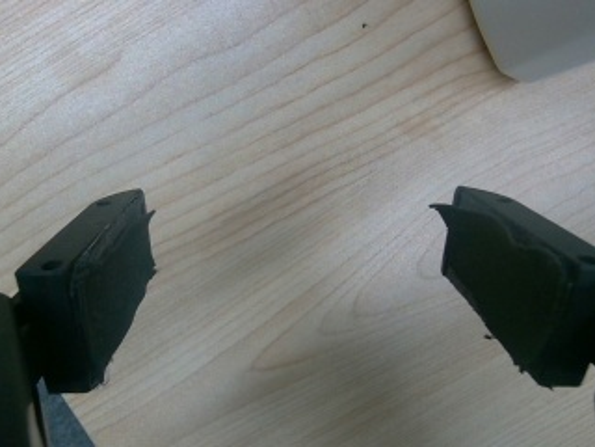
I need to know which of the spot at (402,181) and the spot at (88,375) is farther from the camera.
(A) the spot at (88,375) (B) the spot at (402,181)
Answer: (B)
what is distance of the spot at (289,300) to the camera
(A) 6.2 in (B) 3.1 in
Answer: (A)
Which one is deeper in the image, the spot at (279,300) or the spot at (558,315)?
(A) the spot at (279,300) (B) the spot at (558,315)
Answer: (A)
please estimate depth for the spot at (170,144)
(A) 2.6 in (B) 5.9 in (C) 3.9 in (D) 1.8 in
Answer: (B)
